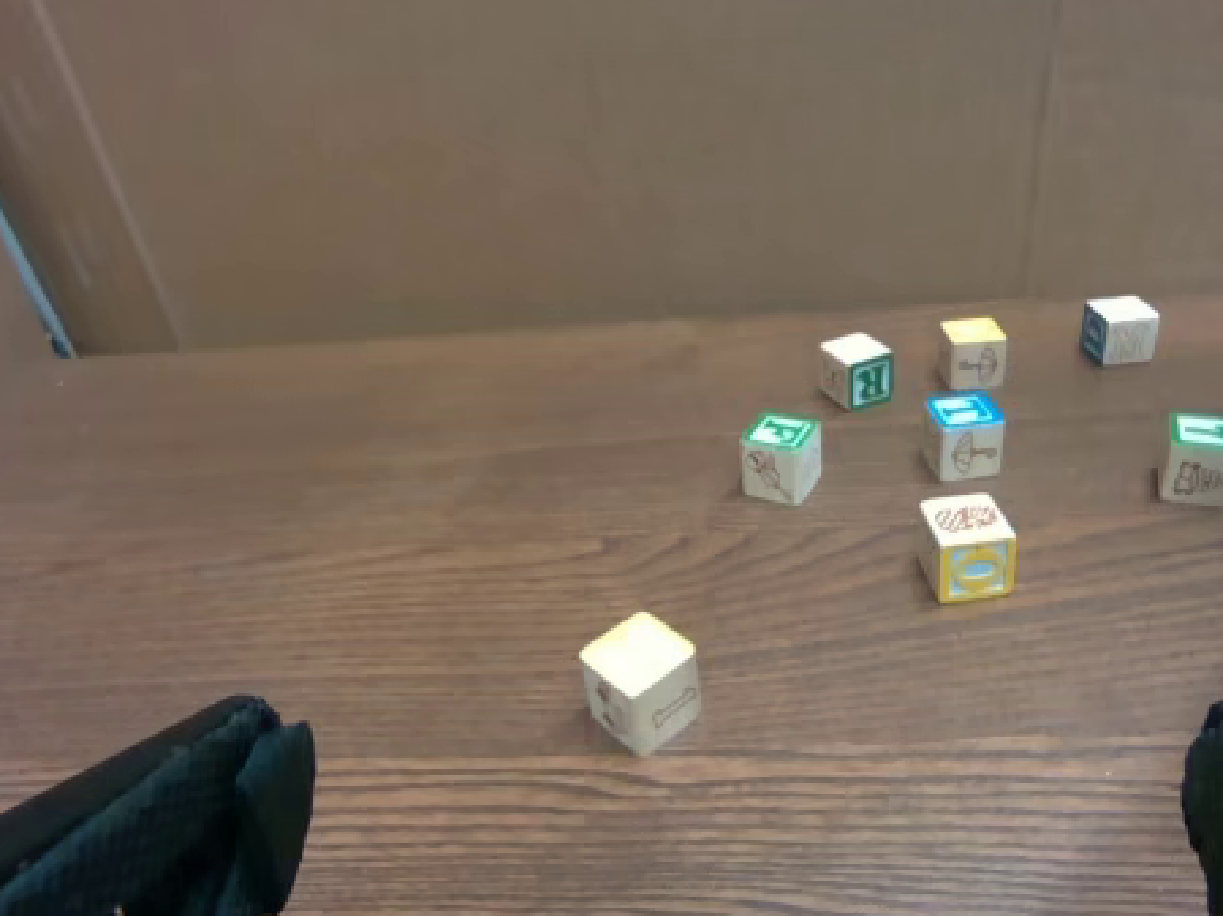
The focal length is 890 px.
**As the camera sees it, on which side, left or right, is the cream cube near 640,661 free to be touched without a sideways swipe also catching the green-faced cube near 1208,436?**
Left.

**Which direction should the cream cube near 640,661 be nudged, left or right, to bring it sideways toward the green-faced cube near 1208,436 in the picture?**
Right.

